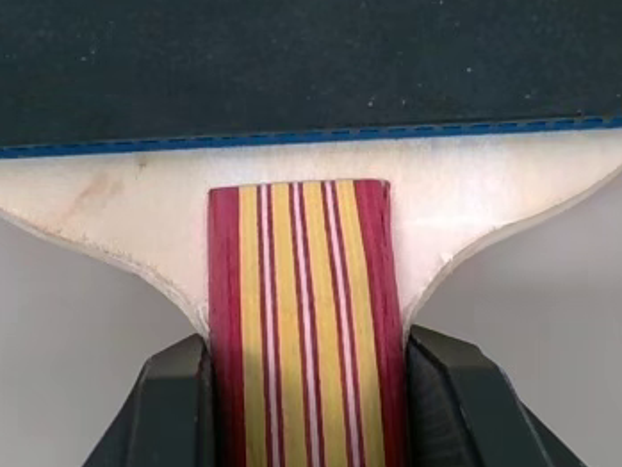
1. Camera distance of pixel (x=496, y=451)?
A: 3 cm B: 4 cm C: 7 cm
C: 7 cm
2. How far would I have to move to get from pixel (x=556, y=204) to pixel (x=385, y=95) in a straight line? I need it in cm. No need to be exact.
3 cm
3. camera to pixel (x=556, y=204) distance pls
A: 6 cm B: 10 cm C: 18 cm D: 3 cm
B: 10 cm
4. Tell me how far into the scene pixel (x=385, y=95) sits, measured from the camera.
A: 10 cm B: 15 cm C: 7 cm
A: 10 cm
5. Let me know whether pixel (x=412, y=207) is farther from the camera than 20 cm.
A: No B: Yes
A: No
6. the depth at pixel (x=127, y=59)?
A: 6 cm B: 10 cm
B: 10 cm
